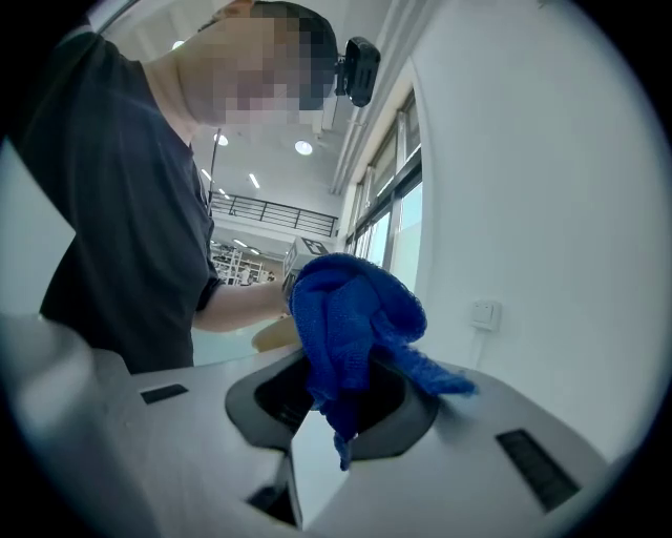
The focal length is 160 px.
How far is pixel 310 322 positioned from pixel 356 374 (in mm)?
39

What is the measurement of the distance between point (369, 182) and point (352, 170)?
0.985 meters

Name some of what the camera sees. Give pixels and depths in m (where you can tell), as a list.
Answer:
- cloth [347,327]: 0.080 m
- bowl [275,335]

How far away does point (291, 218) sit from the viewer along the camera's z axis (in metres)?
5.283

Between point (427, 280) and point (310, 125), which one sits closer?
point (427, 280)

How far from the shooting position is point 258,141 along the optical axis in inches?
153.86

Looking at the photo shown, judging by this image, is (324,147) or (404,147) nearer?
(404,147)

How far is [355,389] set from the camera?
0.075 metres

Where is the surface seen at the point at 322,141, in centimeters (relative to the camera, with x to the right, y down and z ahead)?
(-39.1, -368.5, 389.3)

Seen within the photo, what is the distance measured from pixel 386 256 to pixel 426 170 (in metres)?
1.090

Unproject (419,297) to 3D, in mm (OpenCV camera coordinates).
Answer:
(390, 143, 685)

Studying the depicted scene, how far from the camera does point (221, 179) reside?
4.599 meters

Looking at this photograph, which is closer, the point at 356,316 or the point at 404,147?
the point at 356,316

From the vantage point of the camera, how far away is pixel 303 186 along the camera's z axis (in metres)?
5.137

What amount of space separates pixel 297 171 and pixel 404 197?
173.07 inches

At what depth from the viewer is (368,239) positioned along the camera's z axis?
2668 millimetres

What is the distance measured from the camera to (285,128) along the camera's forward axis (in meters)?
3.607

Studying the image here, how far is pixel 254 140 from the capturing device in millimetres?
3868
